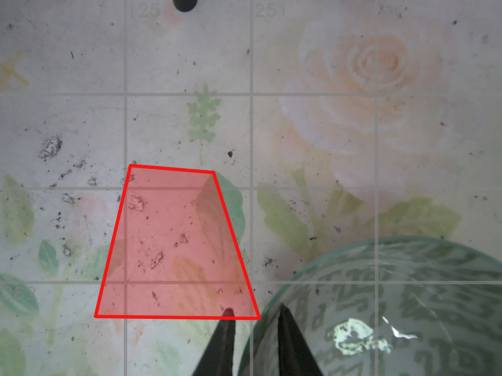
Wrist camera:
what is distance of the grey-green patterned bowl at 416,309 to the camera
0.101 metres

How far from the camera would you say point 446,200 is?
0.122 metres

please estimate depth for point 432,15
0.130 metres

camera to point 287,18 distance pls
0.138 metres

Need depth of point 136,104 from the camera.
0.143 metres

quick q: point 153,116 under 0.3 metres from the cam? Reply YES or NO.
YES

